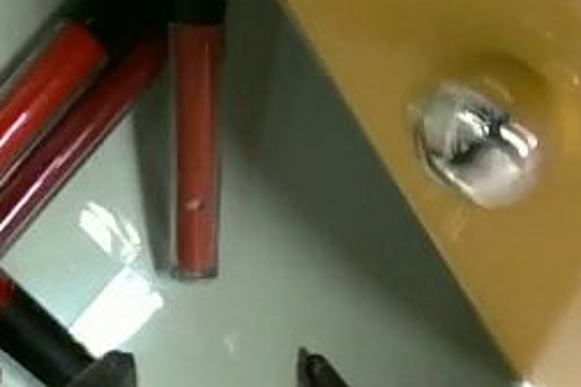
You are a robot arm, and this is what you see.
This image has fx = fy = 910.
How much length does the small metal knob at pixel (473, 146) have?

0.9 in end to end.

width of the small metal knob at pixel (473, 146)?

Probably around 0.6 in.

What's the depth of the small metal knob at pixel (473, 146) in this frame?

Its depth is about 5.4 in.

